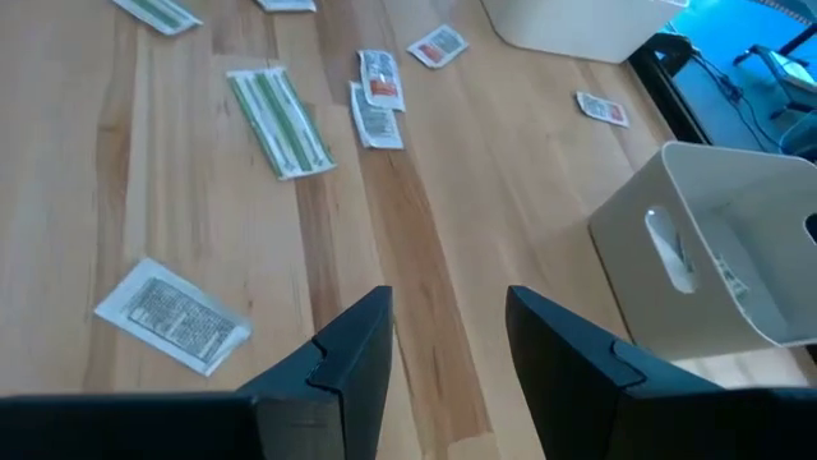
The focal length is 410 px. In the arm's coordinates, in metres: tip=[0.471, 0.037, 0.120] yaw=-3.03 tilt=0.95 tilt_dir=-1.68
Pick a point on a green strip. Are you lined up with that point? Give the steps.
Green strip: at (282, 122)
Where the gripper would land if it went straight down: (367, 390)
Gap right in the image ≈ -0.070 m
Gap up in the image ≈ 0.164 m
Image right, in the arm's axes = (cos(yaw), sin(yaw)) = (cos(-3.03), sin(-3.03)) = (-0.994, -0.111)
Image up, in the arm's axes = (-sin(yaw), cos(yaw)) = (0.111, -0.994)
Move = gap right * image right + gap up * image up = -0.070 * (-0.994, -0.111) + 0.164 * (0.111, -0.994) = (0.088, -0.155) m
New position = tip + move = (0.471, 0.037) + (0.088, -0.155) = (0.559, -0.118) m
Distance to move = sqrt(0.088^2 + (-0.155)^2) = 0.178 m
Lined up (within 0.02 m)? 0.178 >= 0.02, so no
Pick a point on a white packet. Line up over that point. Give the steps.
White packet: at (172, 313)
Where the gripper would land if it went straight down: (367, 390)
Gap right in the image ≈ -0.098 m
Gap up in the image ≈ 0.028 m
Image right, in the arm's axes = (cos(yaw), sin(yaw)) = (cos(-3.03), sin(-3.03)) = (-0.994, -0.111)
Image up, in the arm's axes = (-sin(yaw), cos(yaw)) = (0.111, -0.994)
Move = gap right * image right + gap up * image up = -0.098 * (-0.994, -0.111) + 0.028 * (0.111, -0.994) = (0.101, -0.017) m
New position = tip + move = (0.471, 0.037) + (0.101, -0.017) = (0.572, 0.020) m
Distance to move = sqrt(0.101^2 + (-0.017)^2) = 0.102 m
Lined up already (within 0.02 m)? 0.102 >= 0.02, so no
